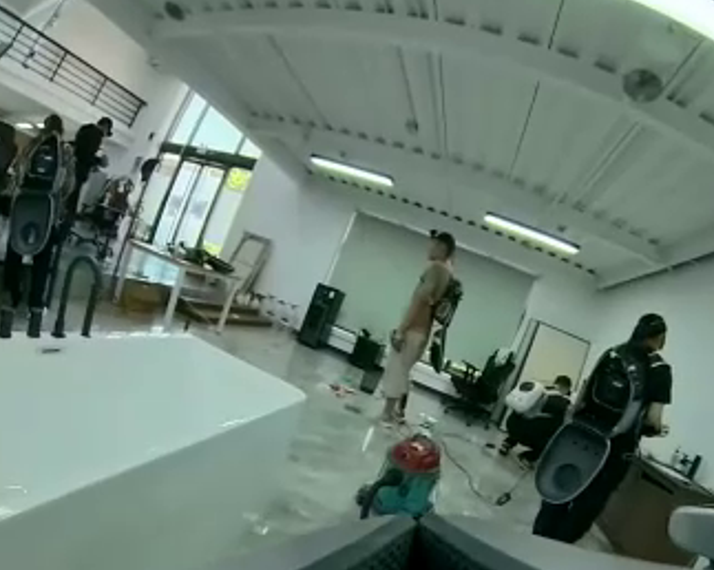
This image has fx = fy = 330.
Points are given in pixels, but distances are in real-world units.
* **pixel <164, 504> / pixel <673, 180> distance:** 3.85 m
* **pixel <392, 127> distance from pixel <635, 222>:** 3.00 m
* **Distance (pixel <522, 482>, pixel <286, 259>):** 4.55 m
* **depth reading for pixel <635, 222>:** 3.04 m
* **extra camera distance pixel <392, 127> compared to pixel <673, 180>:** 1.71 m
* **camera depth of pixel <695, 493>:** 1.14 m
